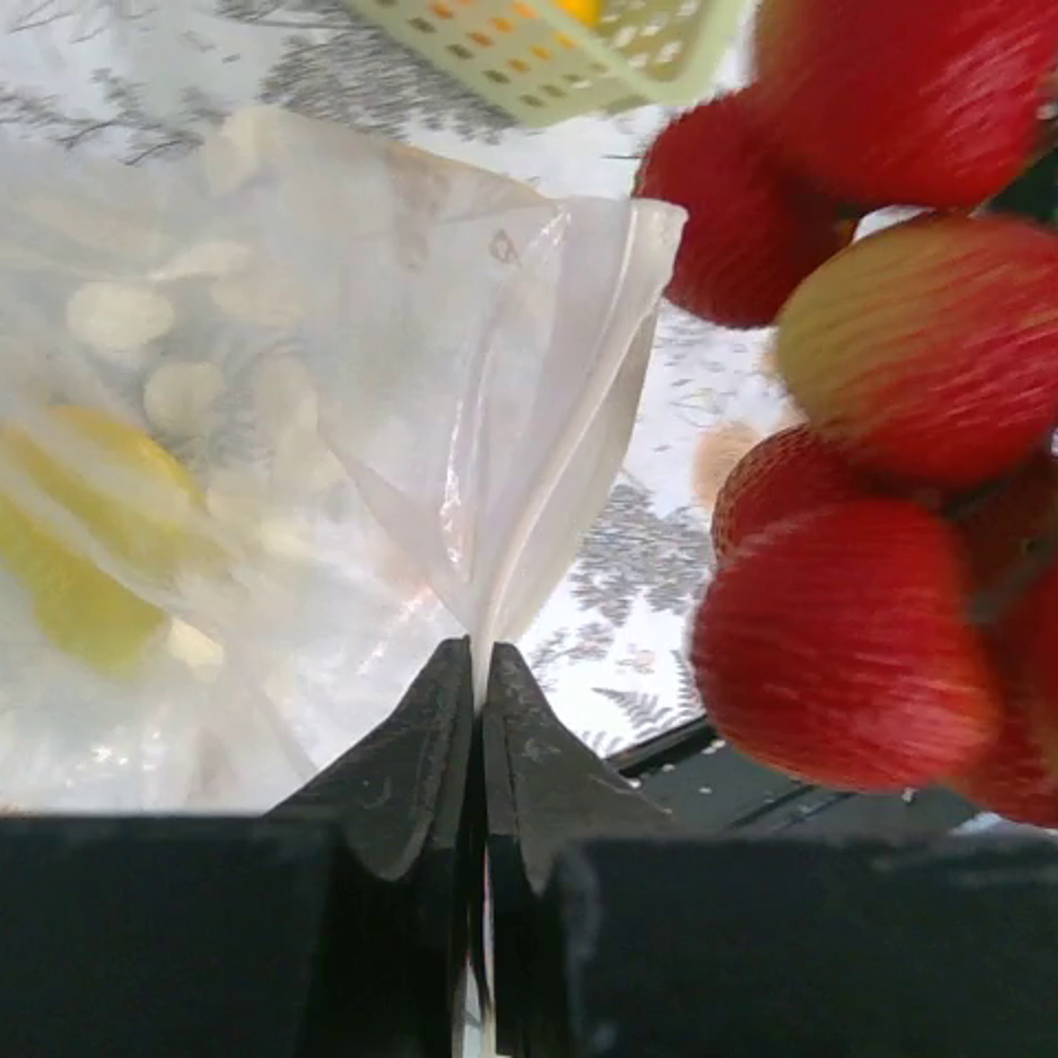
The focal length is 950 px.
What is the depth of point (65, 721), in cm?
30.7
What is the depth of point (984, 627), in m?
0.115
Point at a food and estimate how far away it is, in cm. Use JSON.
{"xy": [944, 325], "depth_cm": 11.3}
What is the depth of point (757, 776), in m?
0.460
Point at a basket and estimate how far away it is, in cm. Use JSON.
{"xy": [554, 67], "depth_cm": 29.1}
